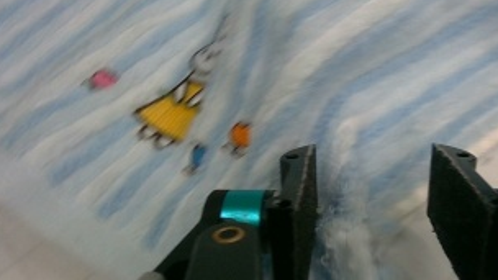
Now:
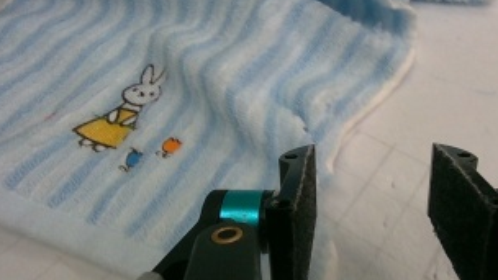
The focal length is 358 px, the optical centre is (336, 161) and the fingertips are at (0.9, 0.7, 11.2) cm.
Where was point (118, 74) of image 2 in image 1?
[192, 37]
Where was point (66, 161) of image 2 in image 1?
[124, 158]
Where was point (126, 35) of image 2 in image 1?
out of view
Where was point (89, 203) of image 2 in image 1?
[145, 218]
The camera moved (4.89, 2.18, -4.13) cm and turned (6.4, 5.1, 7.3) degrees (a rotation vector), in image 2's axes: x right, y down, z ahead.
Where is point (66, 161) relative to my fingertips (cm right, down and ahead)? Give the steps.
Match in image 1: (124, 158)
Lens distortion: small
Without the rotation = (124, 158) rotated by (-6.4, -5.1, -7.3) degrees = (80, 230)
Parallax in y = 230 - 161 = 69 px
Pixels from centre = 230 - 161 = 69 px
Depth = (focal length * move down - pixels from centre * move ahead) / parallax = (358 * 2.18 - 69 * (-4.13)) / 69 = (780.44 - (-284.97)) / 69 = 1065.41 / 69 = 15.4 cm
Right of the camera: about -11.8 cm
Down from the camera: about 0.0 cm
From the fingertips = (right, down, depth) - fingertips = (-11.8, 0.0, 15.4) - (0.9, 0.7, 11.2) = (-12.7, -0.7, 4.2) cm
Would the fingertips close on that exact spot? no
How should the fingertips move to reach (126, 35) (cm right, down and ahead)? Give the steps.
Match in image 1: out of view, so can't triangulate
Depth by eye: about 20.7 cm
Right of the camera: about -12.3 cm
Down from the camera: about -7.4 cm
From the fingertips = (right, down, depth) - fingertips = (-12.3, -7.4, 20.7) - (0.9, 0.7, 11.2) = (-13.2, -8.1, 9.5) cm
Would the fingertips close on that exact spot? no
